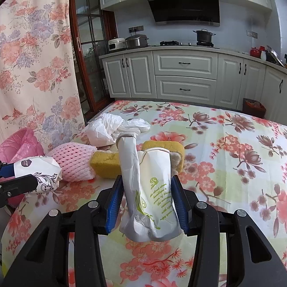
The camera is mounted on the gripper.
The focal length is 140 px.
From the camera's viewpoint, is the point at (91, 193) closer in than the paper bag at (148, 198)?
Answer: nope
is the camera less than 60 centimeters away from the point at (154, 80)
Answer: nope
If you measured straight from the paper bag at (148, 198) to the point at (154, 80) with a ruler, what would you get? Measure in cm.
Answer: 167.5 centimeters
Depth of the point at (43, 208) from the viewer? Measure in cm.
Answer: 18.9 centimeters
delta depth the point at (228, 98) vs the point at (69, 184)? Measure in cm.
Answer: 105.2 centimeters
From where this photo was taken, how far away is the point at (192, 120)? Measure in cm.
Answer: 33.3 centimeters
The point at (83, 68) — depth? Measure in cm.
Answer: 152.6 centimeters
